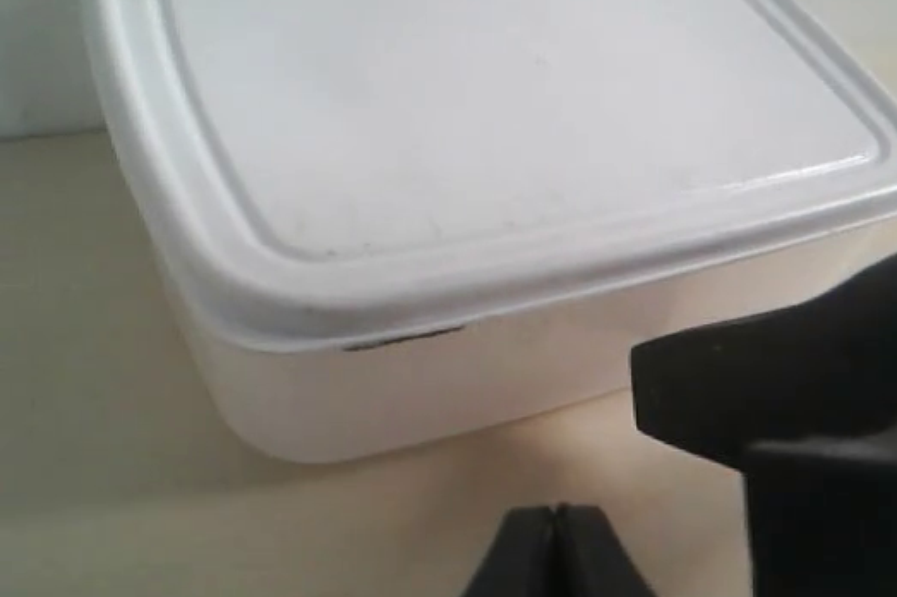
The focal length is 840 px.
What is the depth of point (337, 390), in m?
0.160
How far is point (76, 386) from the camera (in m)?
0.194
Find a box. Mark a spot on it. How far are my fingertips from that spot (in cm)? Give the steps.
Where the fingertips would meet: pixel (557, 569), depth ≈ 12.0 cm
Box: pixel (498, 194), depth ≈ 17.3 cm
Forward = object depth - fingertip depth = 17.3 - 12.0 = 5.3 cm
Right of the fingertips ≈ -1.1 cm
Down from the fingertips ≈ -6.3 cm
Straight-line distance = √(forward² + right² + down²) = √(5.3² + (-1.1)² + (-6.3)²) = 8.3 cm
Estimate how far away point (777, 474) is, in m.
0.086
